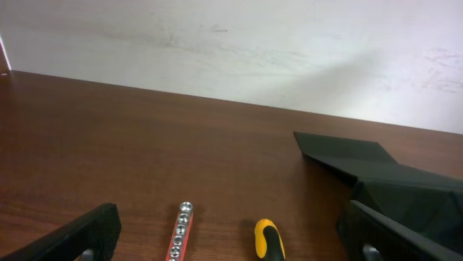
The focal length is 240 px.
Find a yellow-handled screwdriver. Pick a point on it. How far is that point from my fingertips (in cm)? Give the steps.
Where the fingertips would meet: pixel (230, 214), depth ~ 9.5 cm
Yellow-handled screwdriver: pixel (269, 243), depth ~ 24.3 cm
Ahead = object depth - fingertip depth = 24.3 - 9.5 = 14.8 cm
Right of the fingertips ~ 3.9 cm
Down from the fingertips ~ 8.2 cm
Straight-line distance = sqrt(ahead**2 + right**2 + down**2) = sqrt(14.8**2 + 3.9**2 + 8.2**2) = 17.4 cm
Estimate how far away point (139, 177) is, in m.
0.337
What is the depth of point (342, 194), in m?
0.374
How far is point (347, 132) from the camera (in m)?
0.574
